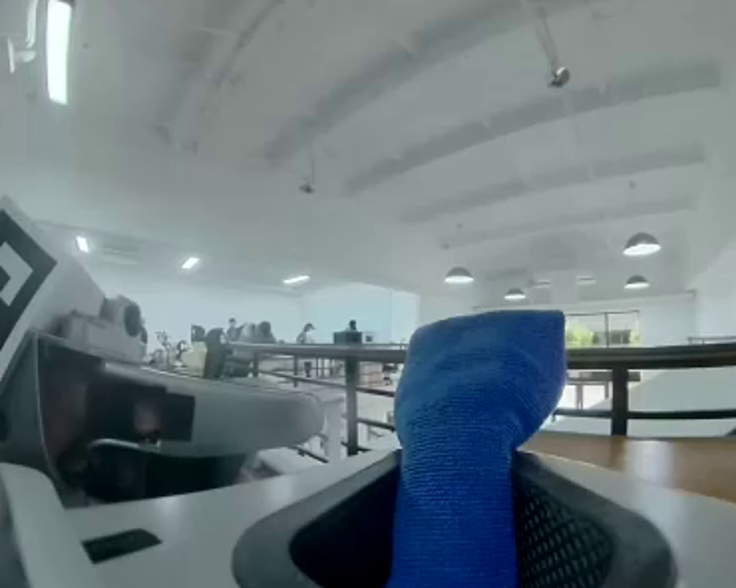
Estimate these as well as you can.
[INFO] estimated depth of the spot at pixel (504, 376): 9 cm
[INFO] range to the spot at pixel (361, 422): 167 cm
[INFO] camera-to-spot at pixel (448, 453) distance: 8 cm
